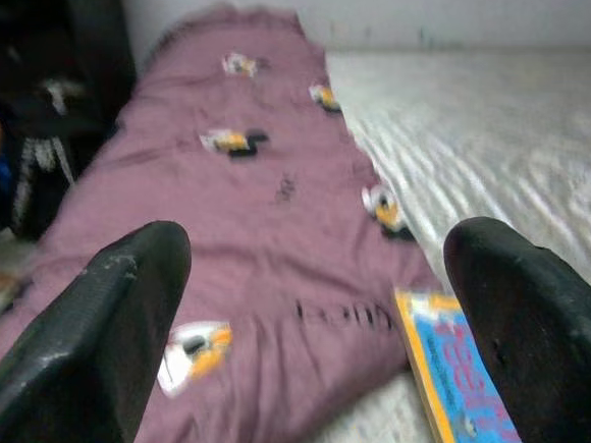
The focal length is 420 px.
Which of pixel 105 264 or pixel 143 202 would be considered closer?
pixel 105 264

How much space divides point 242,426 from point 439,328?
20.9cm

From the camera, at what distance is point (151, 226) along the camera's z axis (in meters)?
0.091

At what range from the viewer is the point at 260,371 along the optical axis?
302mm

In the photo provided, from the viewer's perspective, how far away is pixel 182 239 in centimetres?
10.1

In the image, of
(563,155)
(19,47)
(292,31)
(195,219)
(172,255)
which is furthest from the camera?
(292,31)

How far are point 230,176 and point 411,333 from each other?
391 mm

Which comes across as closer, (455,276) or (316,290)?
(455,276)

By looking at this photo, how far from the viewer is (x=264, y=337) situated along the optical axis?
1.058 feet

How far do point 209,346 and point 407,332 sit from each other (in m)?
0.179

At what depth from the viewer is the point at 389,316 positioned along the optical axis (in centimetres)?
39.0

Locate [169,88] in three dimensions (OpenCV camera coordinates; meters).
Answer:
(-0.296, -0.313, 0.969)

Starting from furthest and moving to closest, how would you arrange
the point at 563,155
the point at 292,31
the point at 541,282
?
the point at 292,31 > the point at 563,155 > the point at 541,282

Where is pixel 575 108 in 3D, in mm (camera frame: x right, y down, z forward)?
(642, -260, 952)

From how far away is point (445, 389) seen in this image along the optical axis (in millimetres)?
342

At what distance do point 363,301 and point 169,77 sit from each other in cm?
83.5

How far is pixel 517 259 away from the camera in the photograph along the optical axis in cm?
7.5

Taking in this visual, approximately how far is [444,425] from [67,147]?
1.057 metres

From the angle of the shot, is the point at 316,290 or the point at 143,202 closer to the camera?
the point at 316,290

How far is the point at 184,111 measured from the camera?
0.873 meters

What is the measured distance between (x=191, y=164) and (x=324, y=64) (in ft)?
2.072

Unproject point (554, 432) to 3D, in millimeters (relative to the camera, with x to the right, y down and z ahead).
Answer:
(41, 33, 66)

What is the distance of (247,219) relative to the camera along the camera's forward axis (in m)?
0.557
